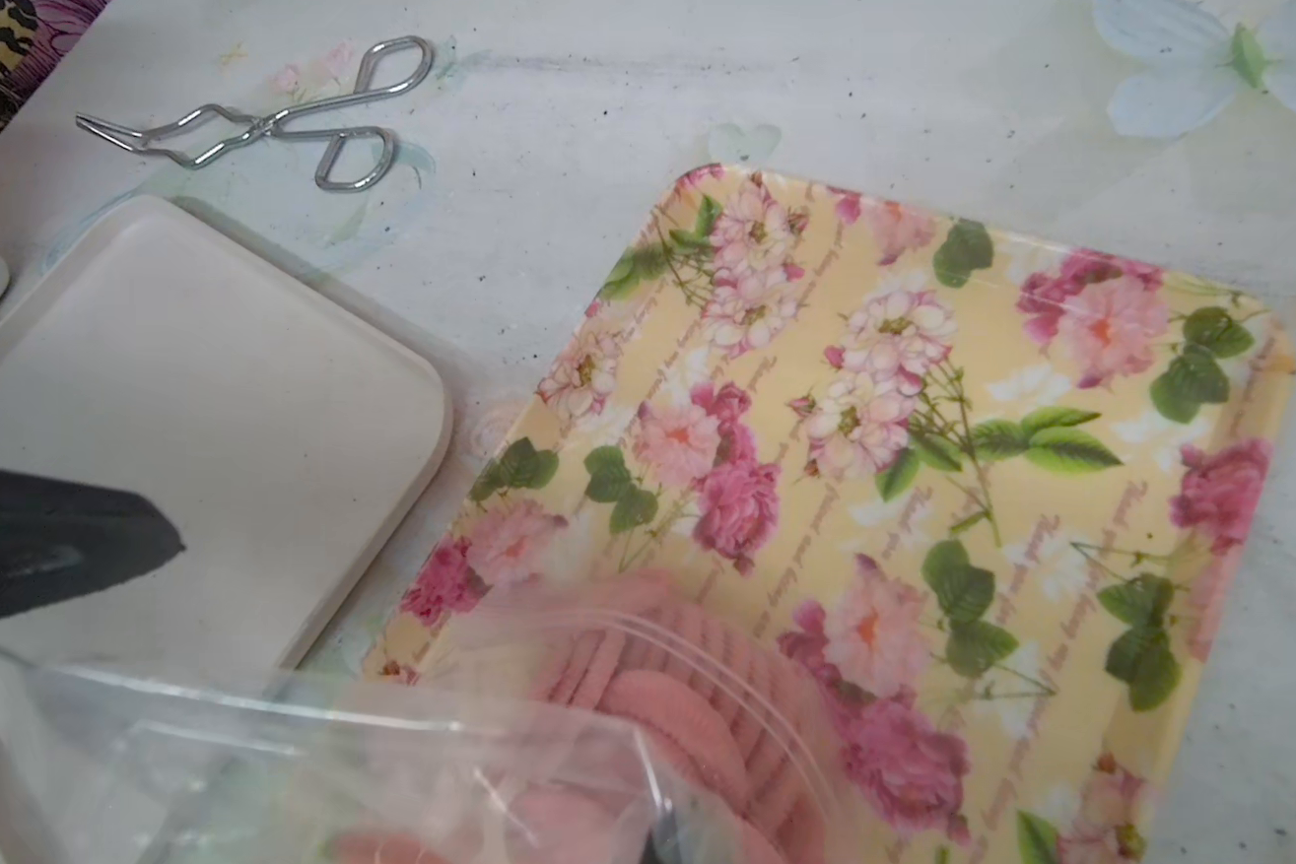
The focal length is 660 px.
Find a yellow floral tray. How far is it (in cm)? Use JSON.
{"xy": [923, 432], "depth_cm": 21.6}
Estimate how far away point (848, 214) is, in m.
0.249
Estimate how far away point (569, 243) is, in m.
0.299
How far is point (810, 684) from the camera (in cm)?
19.4
